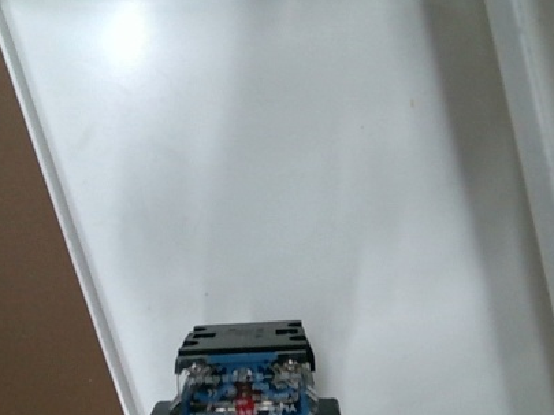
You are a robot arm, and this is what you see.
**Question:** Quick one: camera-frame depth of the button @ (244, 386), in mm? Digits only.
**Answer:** 131

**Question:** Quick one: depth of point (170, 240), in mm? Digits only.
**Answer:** 196

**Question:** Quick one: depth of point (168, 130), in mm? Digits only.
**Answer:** 193

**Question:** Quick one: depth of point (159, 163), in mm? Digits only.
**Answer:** 194

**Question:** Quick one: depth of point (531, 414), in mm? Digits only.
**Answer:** 210

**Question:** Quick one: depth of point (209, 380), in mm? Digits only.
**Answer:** 132

